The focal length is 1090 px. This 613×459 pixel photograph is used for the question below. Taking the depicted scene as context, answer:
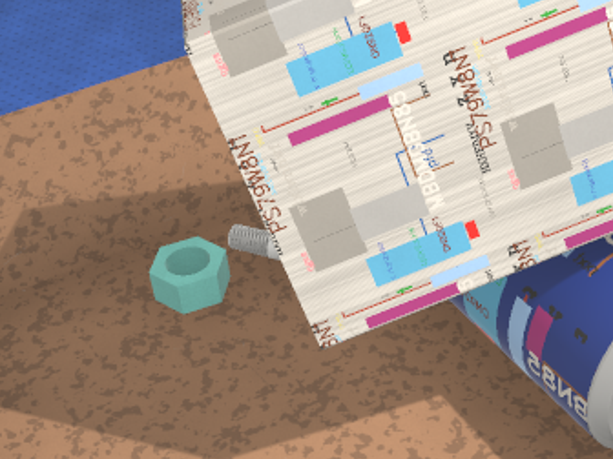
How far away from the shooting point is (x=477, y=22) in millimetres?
265

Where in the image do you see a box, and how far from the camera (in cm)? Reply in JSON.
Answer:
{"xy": [539, 48], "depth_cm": 27.0}

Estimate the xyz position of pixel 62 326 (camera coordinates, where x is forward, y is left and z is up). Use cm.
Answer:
(40.5, 8.9, -3.6)

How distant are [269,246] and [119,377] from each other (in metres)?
0.07

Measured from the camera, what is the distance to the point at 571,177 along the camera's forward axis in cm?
28.7

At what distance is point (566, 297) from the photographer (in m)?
0.31

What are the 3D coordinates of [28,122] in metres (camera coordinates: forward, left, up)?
(0.390, 0.098, 0.038)

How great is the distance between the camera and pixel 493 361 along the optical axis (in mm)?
369

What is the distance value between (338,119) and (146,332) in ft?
0.51

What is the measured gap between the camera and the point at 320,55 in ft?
0.87

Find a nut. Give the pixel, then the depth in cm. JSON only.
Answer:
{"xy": [196, 286], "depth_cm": 39.9}

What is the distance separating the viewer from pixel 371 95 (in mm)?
270

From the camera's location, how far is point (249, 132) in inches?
10.64

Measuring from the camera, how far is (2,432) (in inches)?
14.42
